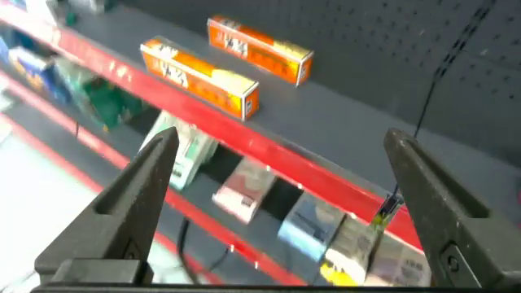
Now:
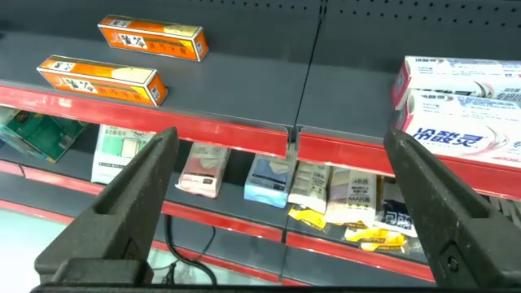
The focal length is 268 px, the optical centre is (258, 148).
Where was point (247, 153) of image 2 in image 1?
[295, 188]
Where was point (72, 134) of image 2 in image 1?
[131, 111]
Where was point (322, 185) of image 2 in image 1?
[366, 252]
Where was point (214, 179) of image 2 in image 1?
[253, 203]
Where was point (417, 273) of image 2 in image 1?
out of view
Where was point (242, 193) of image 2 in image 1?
[278, 228]
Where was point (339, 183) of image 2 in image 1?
[386, 256]
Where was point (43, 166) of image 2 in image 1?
[96, 131]
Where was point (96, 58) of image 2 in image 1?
[193, 50]
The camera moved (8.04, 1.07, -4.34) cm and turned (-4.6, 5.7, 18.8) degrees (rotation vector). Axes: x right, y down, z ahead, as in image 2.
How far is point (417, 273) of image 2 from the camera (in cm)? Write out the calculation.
Same point in image 1: out of view, so can't triangulate
Estimated depth ≈ 65.4 cm
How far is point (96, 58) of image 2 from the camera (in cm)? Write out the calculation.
Same point in image 1: (193, 50)
Lens distortion: small
Without the rotation = (193, 50) rotated by (4.6, -5.7, -18.8) degrees = (128, 54)
Shift in x = 128 - 96 = 32 px
Pixels from centre = 128 - 258 = -130 px
Depth = (focal length * move right - pixels from centre * move ahead) / shift = (268 * 8.04 - (-130) * (-4.34)) / 32 = (2154.72 - 564.2) / 32 = 1590.52 / 32 = 49.7 cm
